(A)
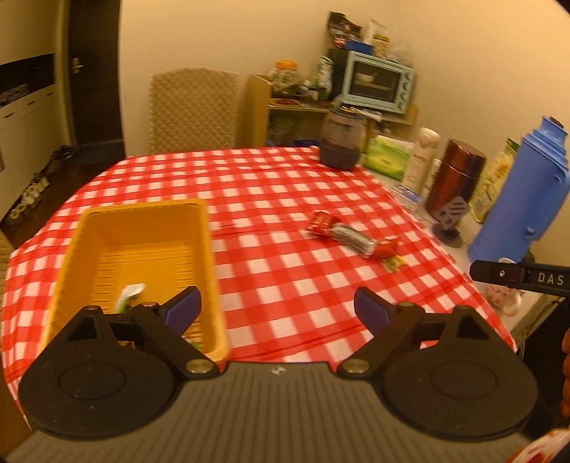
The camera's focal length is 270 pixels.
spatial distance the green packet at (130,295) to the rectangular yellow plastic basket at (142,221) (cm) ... 13.8
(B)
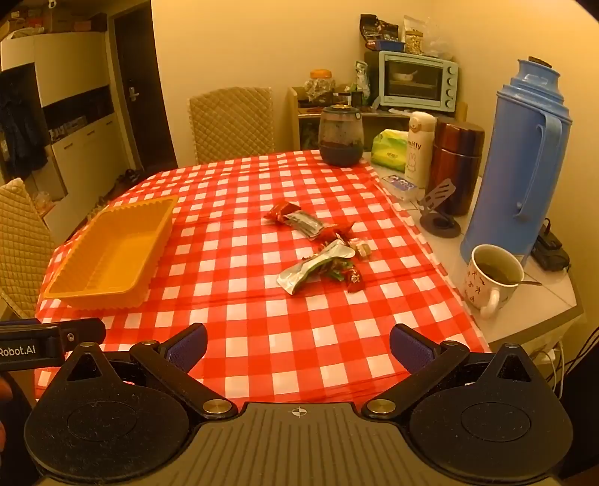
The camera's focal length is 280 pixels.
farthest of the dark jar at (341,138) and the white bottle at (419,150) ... dark jar
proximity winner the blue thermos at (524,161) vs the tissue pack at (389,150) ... blue thermos
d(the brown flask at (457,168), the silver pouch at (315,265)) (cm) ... 36.3
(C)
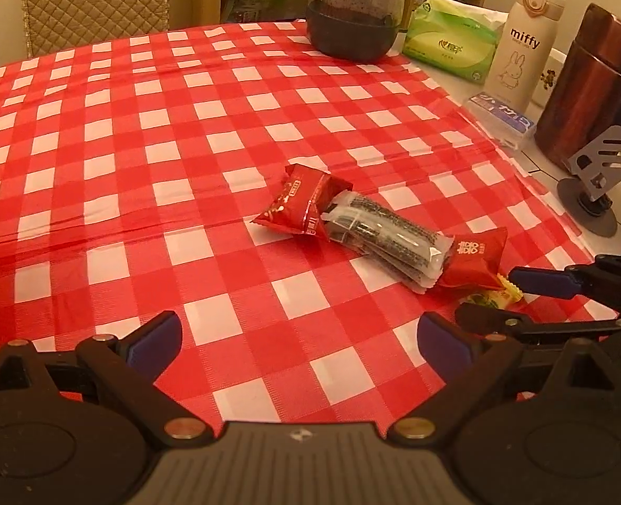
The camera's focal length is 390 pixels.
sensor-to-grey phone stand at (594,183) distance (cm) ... 30.4
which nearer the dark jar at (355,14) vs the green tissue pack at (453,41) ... dark jar
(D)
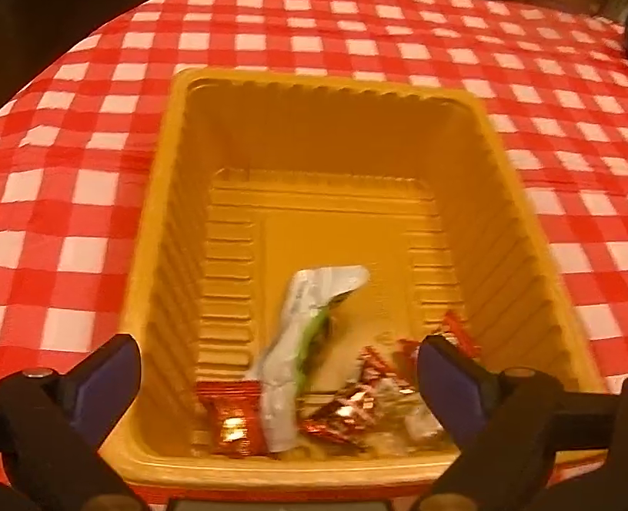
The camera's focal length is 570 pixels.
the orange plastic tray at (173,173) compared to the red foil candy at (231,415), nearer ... red foil candy
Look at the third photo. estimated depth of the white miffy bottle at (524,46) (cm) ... 37.3
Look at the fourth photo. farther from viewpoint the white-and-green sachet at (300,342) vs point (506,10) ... point (506,10)
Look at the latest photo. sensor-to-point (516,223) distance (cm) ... 31.1
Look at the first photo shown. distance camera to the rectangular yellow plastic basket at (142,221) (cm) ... 38.5
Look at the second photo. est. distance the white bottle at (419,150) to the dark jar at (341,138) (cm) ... 21.4
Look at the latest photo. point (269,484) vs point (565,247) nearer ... point (269,484)
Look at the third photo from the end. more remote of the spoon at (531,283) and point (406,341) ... spoon at (531,283)
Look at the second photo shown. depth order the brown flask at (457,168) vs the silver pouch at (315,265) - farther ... brown flask
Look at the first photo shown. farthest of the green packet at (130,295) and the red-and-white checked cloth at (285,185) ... red-and-white checked cloth
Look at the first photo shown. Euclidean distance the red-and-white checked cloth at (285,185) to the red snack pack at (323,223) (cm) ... 17.7
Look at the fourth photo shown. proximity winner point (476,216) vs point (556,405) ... point (556,405)
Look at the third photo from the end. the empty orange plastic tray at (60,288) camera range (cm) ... 35.9
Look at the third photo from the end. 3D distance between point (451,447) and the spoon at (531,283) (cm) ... 48.8
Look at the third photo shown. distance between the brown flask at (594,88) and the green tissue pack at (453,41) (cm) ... 23.3
